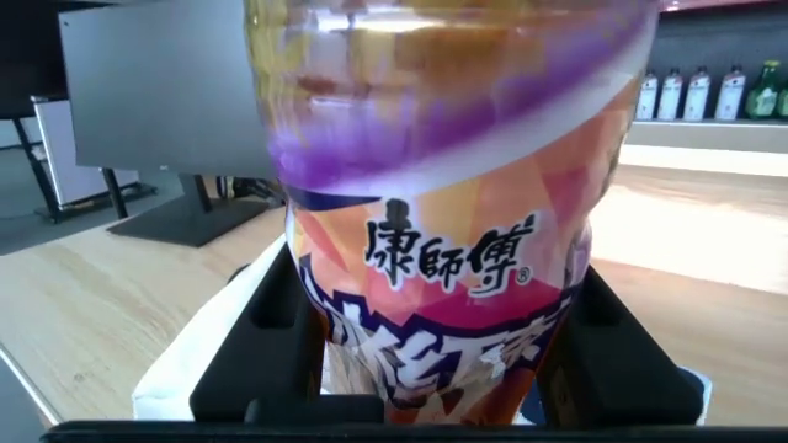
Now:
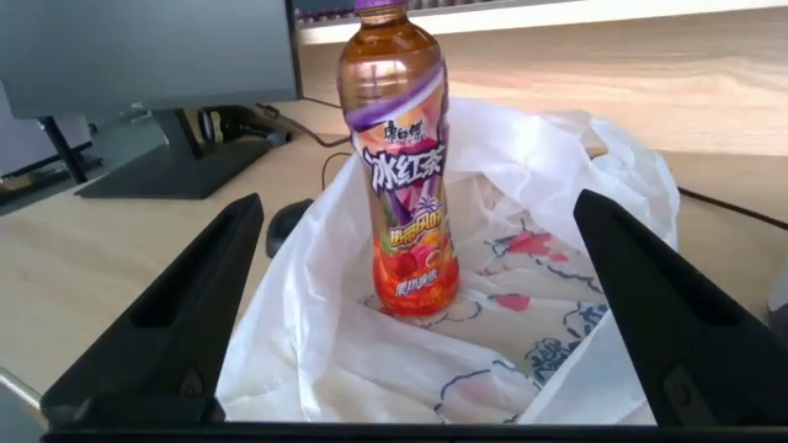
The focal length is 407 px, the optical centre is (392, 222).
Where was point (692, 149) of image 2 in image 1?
[602, 253]
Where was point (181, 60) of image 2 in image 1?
[200, 138]
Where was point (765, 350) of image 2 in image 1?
on the gripper
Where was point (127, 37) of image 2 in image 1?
[165, 117]
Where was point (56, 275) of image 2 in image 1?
[70, 295]
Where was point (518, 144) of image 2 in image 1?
hidden
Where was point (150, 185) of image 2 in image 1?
[163, 230]
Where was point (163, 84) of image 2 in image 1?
[185, 153]
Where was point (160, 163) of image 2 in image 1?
[178, 212]
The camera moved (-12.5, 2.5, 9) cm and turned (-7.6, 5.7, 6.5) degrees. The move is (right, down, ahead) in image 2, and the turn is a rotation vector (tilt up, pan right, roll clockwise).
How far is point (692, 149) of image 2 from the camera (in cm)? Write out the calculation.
Same point in image 1: (602, 253)
Lens distortion: small
Corrected for the turn = (602, 253) rotated by (7.6, -5.7, -6.5) degrees = (553, 178)
Disparity in x = 553 - 692 = -139 px
Pixels from centre = 553 - 392 = 161 px
Depth = (focal length × move right - pixels from centre × move ahead) / disparity = (407 × (-12.5) - 161 × 9) / (-139) = (-5087.5 - 1449) / (-139) = -6536.5 / (-139) = 47.0 cm
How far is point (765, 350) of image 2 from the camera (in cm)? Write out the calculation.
Same point in image 1: it moves with the camera, so can't triangulate
Depth ≈ 6.8 cm
